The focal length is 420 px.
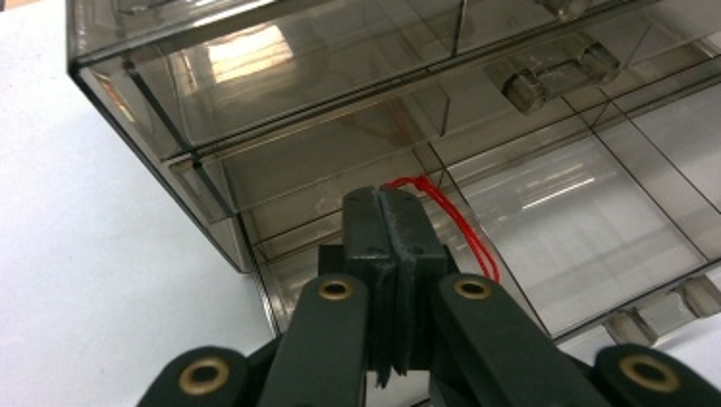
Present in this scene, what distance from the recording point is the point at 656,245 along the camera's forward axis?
0.16 metres

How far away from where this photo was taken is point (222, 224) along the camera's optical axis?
0.430 feet

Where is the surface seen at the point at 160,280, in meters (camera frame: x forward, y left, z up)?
(0.160, 0.078, -0.030)

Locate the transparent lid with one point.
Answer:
(253, 68)

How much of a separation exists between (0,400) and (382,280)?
0.15 metres

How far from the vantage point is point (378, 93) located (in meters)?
0.11

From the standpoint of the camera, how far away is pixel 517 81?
0.12 m

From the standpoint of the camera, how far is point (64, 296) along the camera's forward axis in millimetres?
159

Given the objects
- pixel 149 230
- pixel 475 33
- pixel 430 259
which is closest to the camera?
pixel 430 259

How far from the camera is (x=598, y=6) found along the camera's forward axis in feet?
0.38

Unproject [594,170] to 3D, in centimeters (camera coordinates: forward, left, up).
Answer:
(17.3, -9.5, 1.3)

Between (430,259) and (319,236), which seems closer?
(430,259)

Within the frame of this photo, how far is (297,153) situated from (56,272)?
0.403 ft

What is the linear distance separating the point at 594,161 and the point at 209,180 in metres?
0.15

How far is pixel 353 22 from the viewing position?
8.9cm

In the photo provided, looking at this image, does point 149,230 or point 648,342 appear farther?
point 149,230

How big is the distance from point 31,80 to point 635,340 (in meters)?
0.30

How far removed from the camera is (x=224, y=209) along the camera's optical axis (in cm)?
12.3
